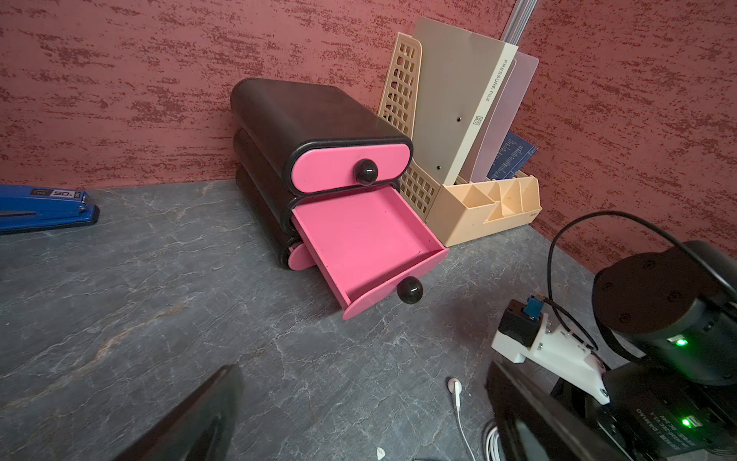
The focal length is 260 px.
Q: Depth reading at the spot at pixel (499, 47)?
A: ~36.9 cm
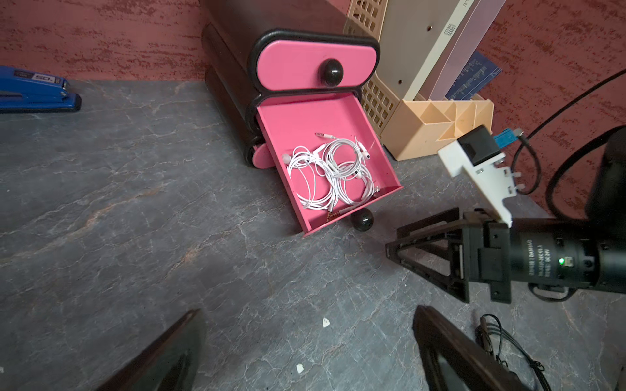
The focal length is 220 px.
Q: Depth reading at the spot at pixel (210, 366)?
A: ~20.0 cm
